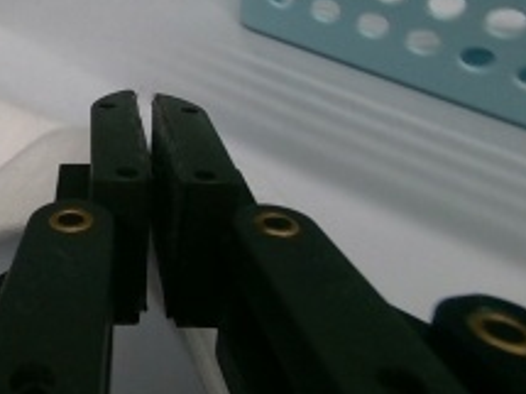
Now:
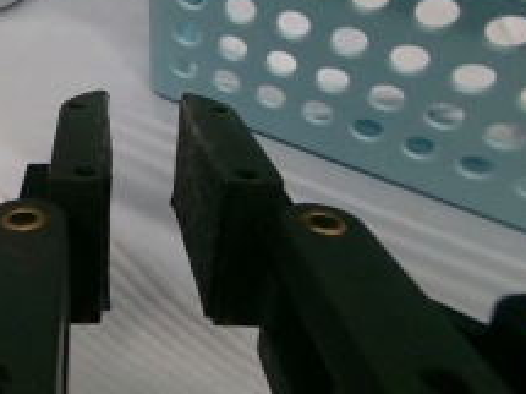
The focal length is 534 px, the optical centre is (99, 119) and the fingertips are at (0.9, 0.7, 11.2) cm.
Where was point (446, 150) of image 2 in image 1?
out of view
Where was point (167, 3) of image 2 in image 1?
out of view
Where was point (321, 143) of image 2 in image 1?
[421, 75]
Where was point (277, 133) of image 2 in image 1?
[373, 66]
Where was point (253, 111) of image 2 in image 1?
[349, 42]
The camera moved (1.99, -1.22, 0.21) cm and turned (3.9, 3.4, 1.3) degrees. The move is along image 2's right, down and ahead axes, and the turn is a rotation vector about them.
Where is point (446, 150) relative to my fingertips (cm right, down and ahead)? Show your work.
Same point in image 1: out of view, so can't triangulate
Depth ~ 14.9 cm
Right of the camera = (x - centre x) * depth / focal length = (446 - 99) * 14.9 / 534 = 9.7 cm
Down from the camera = (y - centre y) * depth / focal length = (150 - 119) * 14.9 / 534 = 0.9 cm
From the fingertips = (right, down, depth) - fingertips = (9.7, 0.9, 14.9) - (0.9, 0.7, 11.2) = (8.8, 0.2, 3.7) cm
Between the fingers? no
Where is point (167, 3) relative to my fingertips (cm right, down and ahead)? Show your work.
Same point in image 1: out of view, so can't triangulate
Depth ~ 16.0 cm
Right of the camera = (x - centre x) * depth / focal length = (167 - 99) * 16.0 / 534 = 2.0 cm
Down from the camera = (y - centre y) * depth / focal length = (3 - 119) * 16.0 / 534 = -3.5 cm
From the fingertips = (right, down, depth) - fingertips = (2.0, -3.5, 16.0) - (0.9, 0.7, 11.2) = (1.1, -4.2, 4.8) cm
Between the fingers? no
